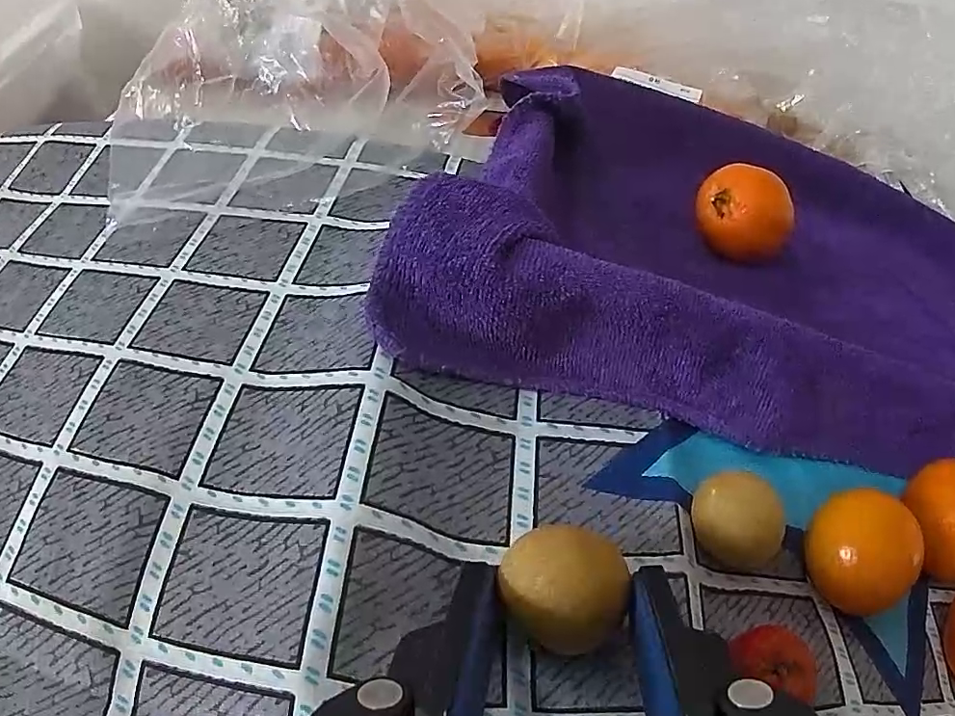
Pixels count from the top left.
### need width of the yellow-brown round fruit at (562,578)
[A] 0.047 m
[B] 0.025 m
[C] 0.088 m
[B]

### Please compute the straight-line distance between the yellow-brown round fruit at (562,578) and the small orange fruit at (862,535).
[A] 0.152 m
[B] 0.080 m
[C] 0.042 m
[B]

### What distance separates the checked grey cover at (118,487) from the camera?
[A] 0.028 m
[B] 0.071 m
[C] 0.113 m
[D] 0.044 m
[C]

